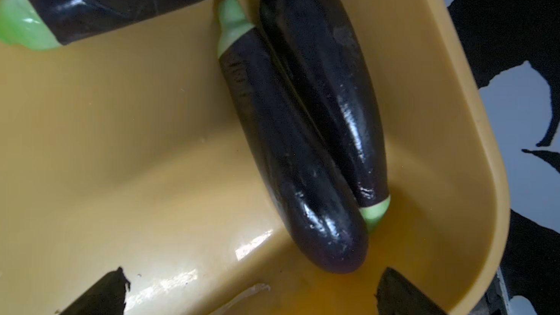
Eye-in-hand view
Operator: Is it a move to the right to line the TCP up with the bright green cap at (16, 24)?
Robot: No.
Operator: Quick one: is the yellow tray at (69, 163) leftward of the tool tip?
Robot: Yes.
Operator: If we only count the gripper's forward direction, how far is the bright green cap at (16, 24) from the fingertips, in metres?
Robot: 0.061 metres.
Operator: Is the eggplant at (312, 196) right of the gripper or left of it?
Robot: Right.
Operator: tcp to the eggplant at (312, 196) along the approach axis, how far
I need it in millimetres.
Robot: 43 millimetres.
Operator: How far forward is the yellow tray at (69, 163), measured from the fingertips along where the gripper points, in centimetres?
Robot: 5.9 centimetres.
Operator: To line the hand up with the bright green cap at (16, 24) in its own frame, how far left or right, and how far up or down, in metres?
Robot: Left by 0.105 metres; up by 0.079 metres.
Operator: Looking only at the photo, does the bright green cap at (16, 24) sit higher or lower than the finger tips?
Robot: Higher.
